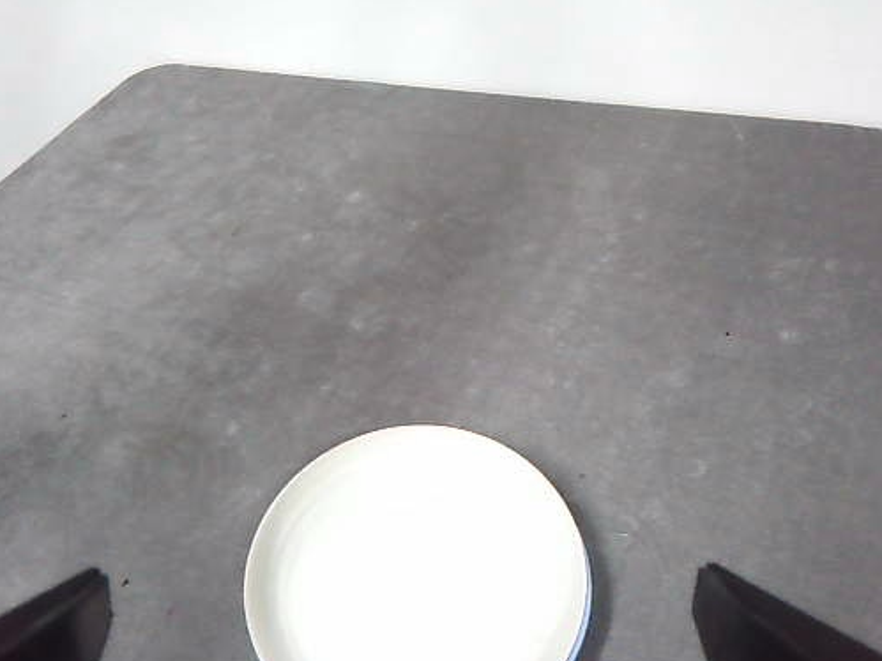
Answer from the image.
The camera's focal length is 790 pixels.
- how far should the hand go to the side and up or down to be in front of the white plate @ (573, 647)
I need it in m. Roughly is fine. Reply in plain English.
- 0.09 m right and 0.21 m down to line up with the white plate.
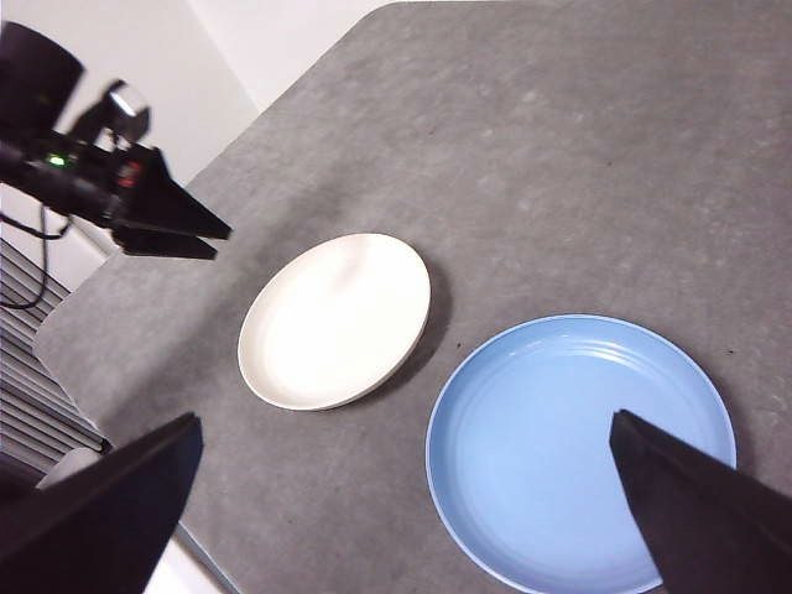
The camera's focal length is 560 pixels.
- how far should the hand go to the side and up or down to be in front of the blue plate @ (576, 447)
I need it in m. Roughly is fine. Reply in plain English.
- 0.12 m right and 0.17 m down to line up with the blue plate @ (576, 447).
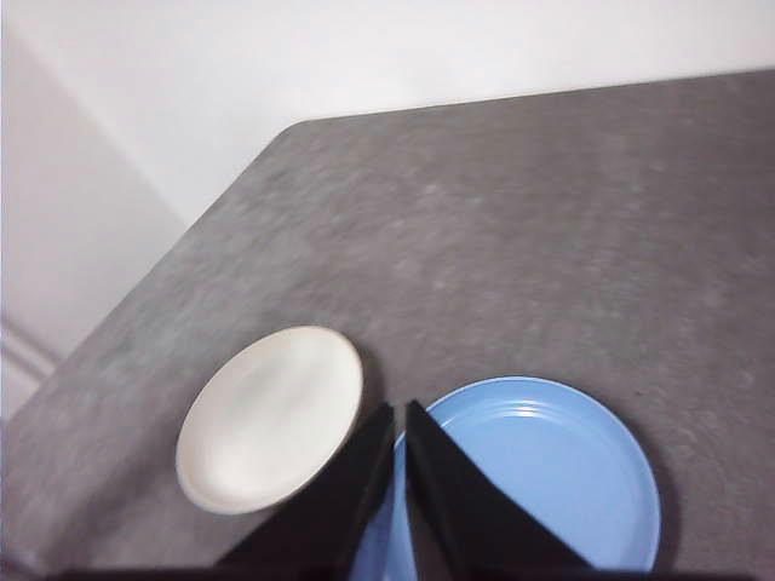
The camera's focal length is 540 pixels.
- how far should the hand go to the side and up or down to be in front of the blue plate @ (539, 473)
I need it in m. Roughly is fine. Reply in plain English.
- 0.10 m right and 0.20 m down to line up with the blue plate @ (539, 473).
